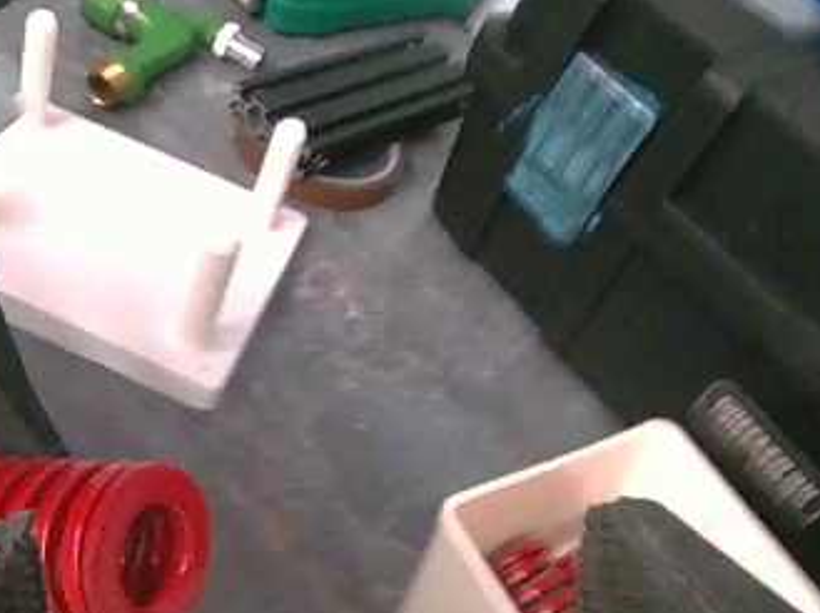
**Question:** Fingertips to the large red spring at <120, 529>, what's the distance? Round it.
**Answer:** Approximately 6 centimetres

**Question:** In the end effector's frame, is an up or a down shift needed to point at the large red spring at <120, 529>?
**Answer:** Down

